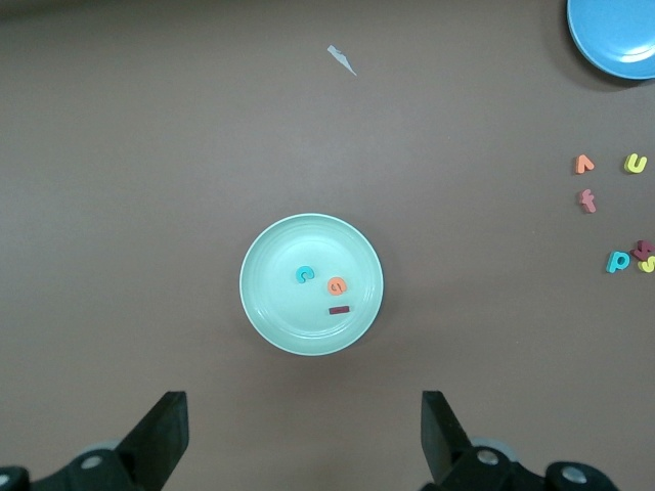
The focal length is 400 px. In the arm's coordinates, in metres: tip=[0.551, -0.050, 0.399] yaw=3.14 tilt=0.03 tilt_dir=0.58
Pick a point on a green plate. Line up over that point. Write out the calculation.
Green plate: pixel (310, 268)
Going straight down, the gripper lands at: (330, 265)
Error right in the picture ≈ -0.027 m
Error up in the picture ≈ -0.004 m
Picture right, in the arm's axes = (cos(yaw), sin(yaw)) = (cos(3.14), sin(3.14)) = (-1.000, 0.002)
Picture up, in the arm's axes = (-sin(yaw), cos(yaw)) = (-0.002, -1.000)
Move = error right * picture right + error up * picture up = -0.027 * (-1.000, 0.002) + (-0.004) * (-0.002, -1.000) = (0.027, 0.004) m
Goal = tip + move = (0.551, -0.050) + (0.027, 0.004) = (0.578, -0.046) m
Distance to move = sqrt(0.027^2 + 0.004^2) = 0.027 m
Lined up already (within 0.02 m)? 0.027 >= 0.02, so no
